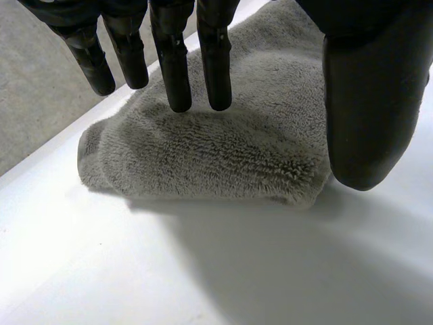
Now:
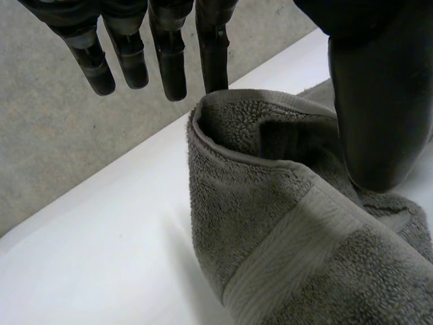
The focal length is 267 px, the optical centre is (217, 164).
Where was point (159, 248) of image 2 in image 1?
[35, 236]
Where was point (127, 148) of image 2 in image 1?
[45, 138]
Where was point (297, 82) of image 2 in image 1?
hidden
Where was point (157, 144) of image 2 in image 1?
[74, 129]
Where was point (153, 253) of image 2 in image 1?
[27, 243]
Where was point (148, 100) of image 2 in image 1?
[62, 82]
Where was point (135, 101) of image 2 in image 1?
[46, 84]
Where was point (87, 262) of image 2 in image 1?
out of view
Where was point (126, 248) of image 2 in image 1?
[3, 243]
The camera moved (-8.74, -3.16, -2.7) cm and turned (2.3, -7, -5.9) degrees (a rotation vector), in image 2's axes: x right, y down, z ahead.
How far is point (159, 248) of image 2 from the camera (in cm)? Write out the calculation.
In image 1: (35, 236)
Lens distortion: small
Without the rotation = (35, 236) rotated by (-2.3, 7, 5.9) degrees = (71, 226)
Shift in x = 71 - 159 = -88 px
Pixels from centre = 71 - 217 = -146 px
Depth = (focal length * move right - pixels from centre * move ahead) / shift = (267 * (-8.74) - (-146) * (-2.7)) / (-88) = (-2333.58 - 394.2) / (-88) = -2727.78 / (-88) = 31.0 cm
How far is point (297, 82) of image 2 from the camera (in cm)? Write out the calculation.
In image 1: hidden, so can't triangulate
Depth by eye ~ 54.1 cm
